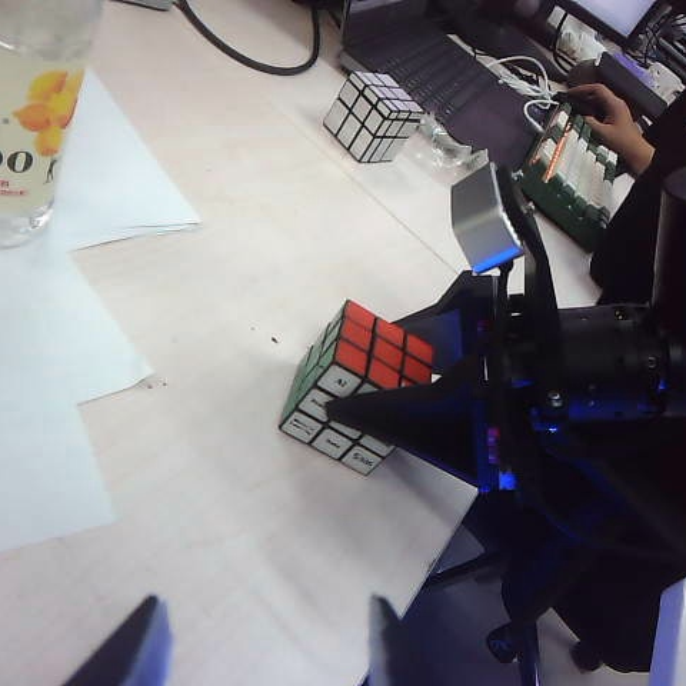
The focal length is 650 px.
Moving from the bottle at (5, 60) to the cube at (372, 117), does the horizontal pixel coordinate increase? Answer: yes
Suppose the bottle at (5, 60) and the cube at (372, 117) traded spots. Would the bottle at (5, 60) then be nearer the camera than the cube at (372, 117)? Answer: no
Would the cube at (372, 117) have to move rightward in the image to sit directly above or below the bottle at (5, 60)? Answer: no
